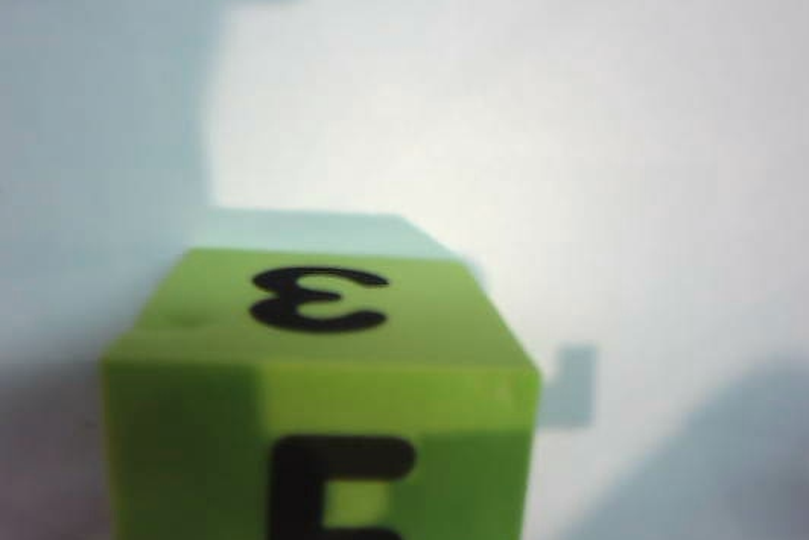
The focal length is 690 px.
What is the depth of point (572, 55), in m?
0.118
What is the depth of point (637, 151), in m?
0.124
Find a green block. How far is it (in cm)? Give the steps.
Position in the image: (321, 426)
Edges: (108, 452), (528, 452)
Size in pixels = 528 - 108 = 420 px
Real size ≈ 4.7 cm
Depth = focal length × real size / size in pixels = 690 × 4.7 / 420 = 7.7 cm
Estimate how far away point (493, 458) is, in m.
0.080
